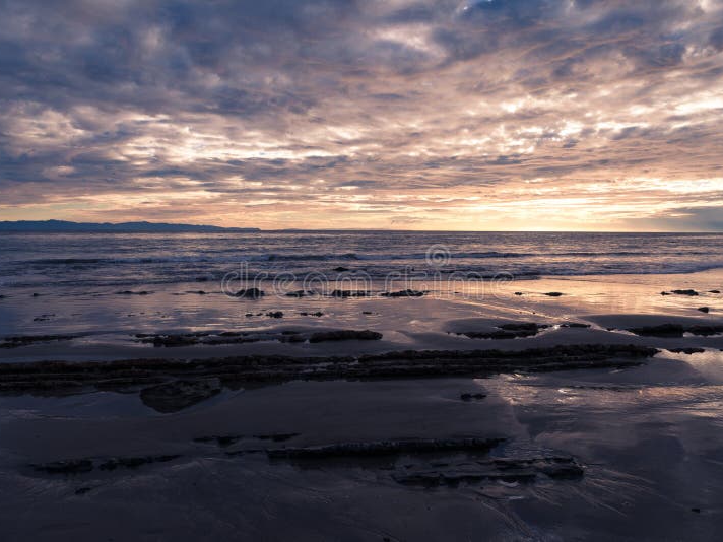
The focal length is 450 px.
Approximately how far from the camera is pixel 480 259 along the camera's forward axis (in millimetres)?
45072

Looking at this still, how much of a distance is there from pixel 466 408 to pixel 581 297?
14.1 metres

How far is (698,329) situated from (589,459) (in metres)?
9.45

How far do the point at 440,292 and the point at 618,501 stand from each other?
1601 centimetres

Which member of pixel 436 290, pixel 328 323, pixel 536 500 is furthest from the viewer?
pixel 436 290

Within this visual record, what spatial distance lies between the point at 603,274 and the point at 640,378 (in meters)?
23.7

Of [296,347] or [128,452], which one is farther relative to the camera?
[296,347]

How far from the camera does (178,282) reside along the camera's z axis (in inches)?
991

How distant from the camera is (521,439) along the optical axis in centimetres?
600

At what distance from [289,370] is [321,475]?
4002 millimetres

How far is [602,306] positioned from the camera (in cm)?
1686

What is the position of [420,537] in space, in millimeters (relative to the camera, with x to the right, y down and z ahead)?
(555, 2479, 4211)

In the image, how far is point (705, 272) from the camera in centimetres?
3088

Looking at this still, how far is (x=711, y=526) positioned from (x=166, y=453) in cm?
601

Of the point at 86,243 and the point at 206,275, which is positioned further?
the point at 86,243

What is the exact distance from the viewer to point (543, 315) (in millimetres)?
15129

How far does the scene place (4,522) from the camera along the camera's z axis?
453 cm

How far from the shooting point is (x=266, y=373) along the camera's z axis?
8973mm

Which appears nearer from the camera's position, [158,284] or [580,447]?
[580,447]

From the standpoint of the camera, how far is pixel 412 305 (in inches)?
675

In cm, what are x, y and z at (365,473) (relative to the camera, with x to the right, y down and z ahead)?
(4, 236, 530)

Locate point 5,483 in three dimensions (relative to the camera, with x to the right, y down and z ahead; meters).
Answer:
(-3.95, 2.37, 5.17)

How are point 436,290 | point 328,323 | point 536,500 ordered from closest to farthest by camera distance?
point 536,500 → point 328,323 → point 436,290
